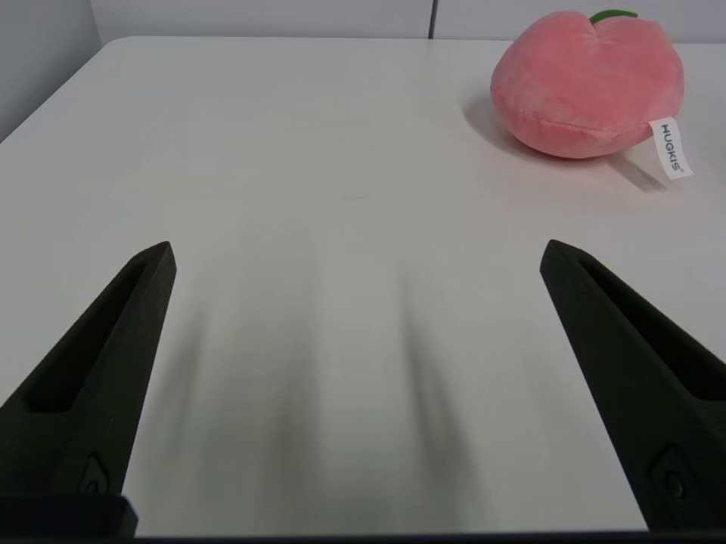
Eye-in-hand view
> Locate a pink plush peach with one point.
(585, 83)
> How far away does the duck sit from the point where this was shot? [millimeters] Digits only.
not in the image
